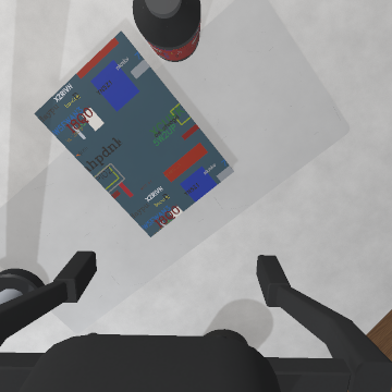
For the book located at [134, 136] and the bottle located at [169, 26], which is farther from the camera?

the book

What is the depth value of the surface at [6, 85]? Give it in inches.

16.2in

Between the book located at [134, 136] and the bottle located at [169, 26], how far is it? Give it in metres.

0.168m

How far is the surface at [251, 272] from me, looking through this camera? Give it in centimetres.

48.7cm

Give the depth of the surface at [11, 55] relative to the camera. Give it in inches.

15.8in

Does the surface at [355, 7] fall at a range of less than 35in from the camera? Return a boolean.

true

